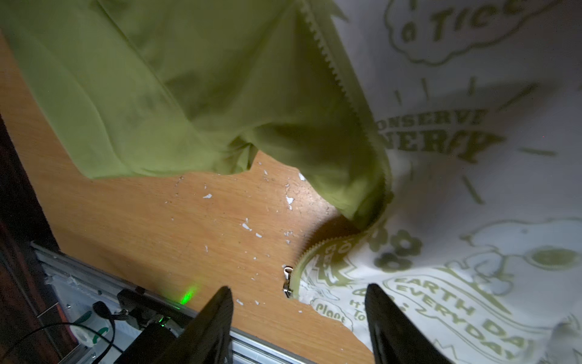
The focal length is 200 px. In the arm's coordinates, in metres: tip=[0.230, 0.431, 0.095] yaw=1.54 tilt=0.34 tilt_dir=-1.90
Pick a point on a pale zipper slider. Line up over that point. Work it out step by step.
Pale zipper slider: pixel (285, 291)
Spot straight below the gripper: (327, 205)
Error right in the image: about -0.039 m
Error up in the image: about -0.100 m
Image right, in the arm's axes = (cos(yaw), sin(yaw)) = (cos(1.54), sin(1.54)) = (0.031, 1.000)
Image up, in the arm's axes = (-sin(yaw), cos(yaw)) = (-1.000, 0.031)
Move = error right * image right + error up * image up = -0.039 * (0.031, 1.000) + (-0.100) * (-1.000, 0.031) = (0.099, -0.042) m
New position = tip + move = (0.230, 0.431) + (0.099, -0.042) = (0.329, 0.389) m
Distance to move = sqrt(0.099^2 + (-0.042)^2) = 0.108 m
Lined up before moving (within 0.02 m)? 0.108 >= 0.02, so no
